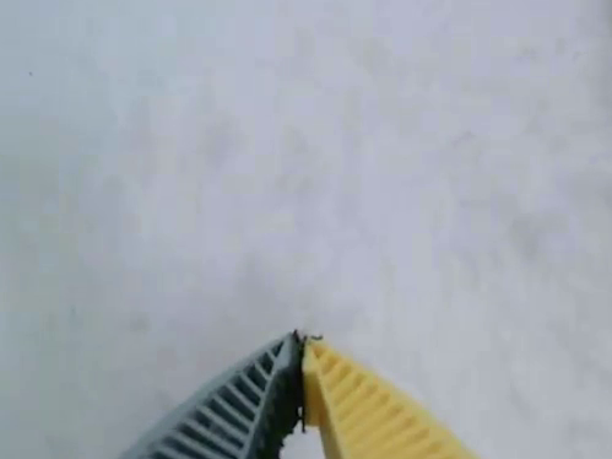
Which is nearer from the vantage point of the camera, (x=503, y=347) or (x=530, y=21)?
(x=503, y=347)

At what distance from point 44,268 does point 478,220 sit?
138 millimetres

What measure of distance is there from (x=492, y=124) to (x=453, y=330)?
0.228 feet

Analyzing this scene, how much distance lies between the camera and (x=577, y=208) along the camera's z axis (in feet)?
0.544

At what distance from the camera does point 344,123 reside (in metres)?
0.187

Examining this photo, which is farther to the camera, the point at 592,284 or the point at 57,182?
the point at 57,182

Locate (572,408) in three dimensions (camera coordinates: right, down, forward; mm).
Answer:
(72, 49, 146)

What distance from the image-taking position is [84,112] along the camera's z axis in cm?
20.1

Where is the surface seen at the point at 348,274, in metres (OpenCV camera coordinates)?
(0.013, 0.014, 0.168)

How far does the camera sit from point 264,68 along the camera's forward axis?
19.9cm

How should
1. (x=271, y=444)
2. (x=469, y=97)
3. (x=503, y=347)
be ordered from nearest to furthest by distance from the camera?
(x=271, y=444)
(x=503, y=347)
(x=469, y=97)

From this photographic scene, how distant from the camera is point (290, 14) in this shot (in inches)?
8.10

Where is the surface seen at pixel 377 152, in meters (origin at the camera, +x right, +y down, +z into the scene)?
(0.023, -0.025, 0.181)

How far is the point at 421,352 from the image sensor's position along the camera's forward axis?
0.513ft

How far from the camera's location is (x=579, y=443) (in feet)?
0.467

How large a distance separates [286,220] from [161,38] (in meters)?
0.087

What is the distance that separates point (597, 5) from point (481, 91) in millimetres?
53

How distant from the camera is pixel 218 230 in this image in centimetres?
17.9

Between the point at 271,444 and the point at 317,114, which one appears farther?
the point at 317,114

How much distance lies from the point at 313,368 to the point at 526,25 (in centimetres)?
14.5

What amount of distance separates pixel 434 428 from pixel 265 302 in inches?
3.27

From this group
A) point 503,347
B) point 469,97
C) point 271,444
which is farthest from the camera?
point 469,97

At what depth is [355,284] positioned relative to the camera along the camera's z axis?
166 mm
